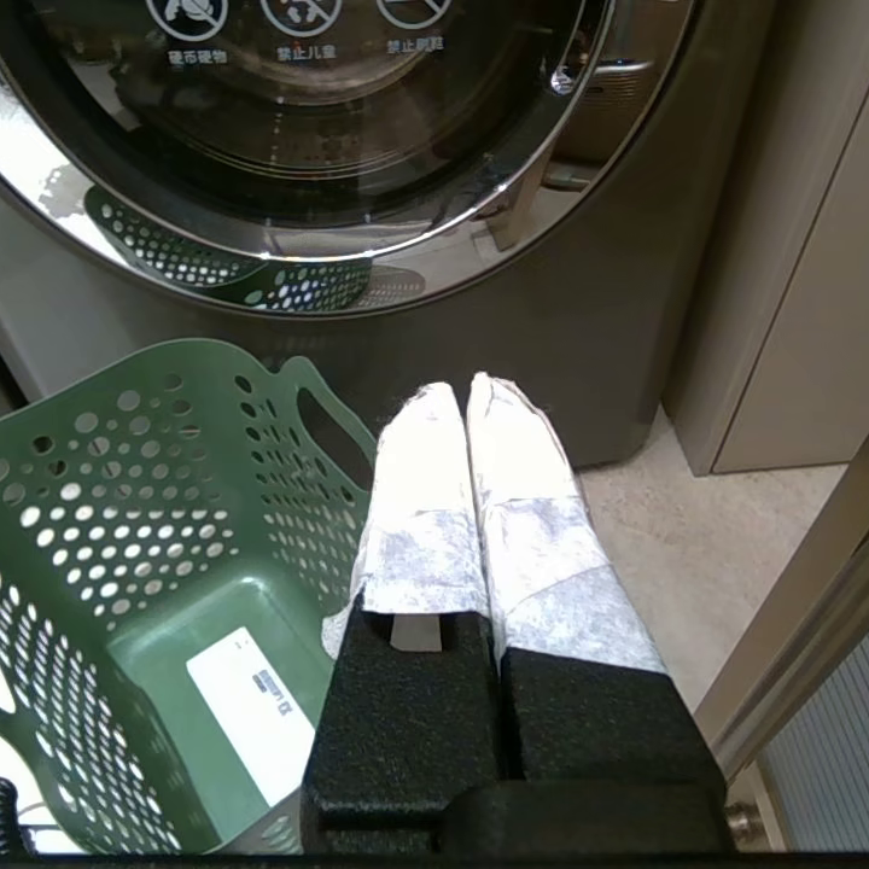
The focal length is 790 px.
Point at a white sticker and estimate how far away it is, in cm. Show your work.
Location: (254, 707)
Endpoints: (225, 735), (291, 695)
Size in the image = sqrt((291 - 225)^2 + (735 - 695)^2) = 77 px
Actual size: about 6.9 cm
Distance = focal length * actual size / size in the image = 790 * 6.9 / 77 = 70.8 cm
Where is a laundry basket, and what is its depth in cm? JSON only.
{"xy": [146, 511], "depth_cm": 72.2}
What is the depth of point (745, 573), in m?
0.797
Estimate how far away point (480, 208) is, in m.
0.589
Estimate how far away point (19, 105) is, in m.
0.515
